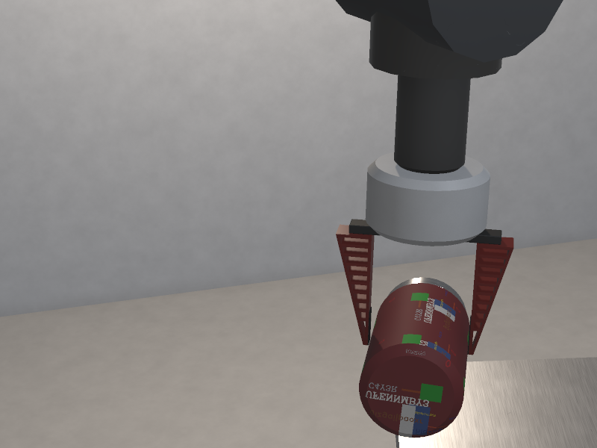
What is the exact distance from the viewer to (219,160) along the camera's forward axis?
10.897ft

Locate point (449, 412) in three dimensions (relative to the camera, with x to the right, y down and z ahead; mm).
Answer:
(98, 123, 770)

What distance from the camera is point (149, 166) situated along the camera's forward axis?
329.3 centimetres

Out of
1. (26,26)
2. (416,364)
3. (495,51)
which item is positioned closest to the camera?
(495,51)

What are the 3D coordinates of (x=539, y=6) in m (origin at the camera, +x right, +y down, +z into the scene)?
(0.146, -0.132, 0.714)

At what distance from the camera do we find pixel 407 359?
0.762m

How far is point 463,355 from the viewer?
0.800m

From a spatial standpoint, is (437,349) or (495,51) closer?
(495,51)

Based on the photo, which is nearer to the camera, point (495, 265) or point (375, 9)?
point (375, 9)

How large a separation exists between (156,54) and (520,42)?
8.297 ft

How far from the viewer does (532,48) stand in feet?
10.979

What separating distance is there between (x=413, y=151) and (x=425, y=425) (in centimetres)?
18.0

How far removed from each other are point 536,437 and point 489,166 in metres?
2.294

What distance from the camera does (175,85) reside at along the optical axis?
10.538 feet

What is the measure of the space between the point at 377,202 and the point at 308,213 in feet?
8.737

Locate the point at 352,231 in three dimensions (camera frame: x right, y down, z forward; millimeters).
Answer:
(37, 5, 802)

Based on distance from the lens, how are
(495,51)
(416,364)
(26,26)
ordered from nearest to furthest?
(495,51)
(416,364)
(26,26)

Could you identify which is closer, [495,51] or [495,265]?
[495,51]

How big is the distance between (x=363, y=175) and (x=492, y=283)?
2.625m

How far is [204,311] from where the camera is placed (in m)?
3.354

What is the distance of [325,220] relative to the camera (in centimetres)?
345.2

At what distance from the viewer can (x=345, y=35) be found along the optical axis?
323.7cm
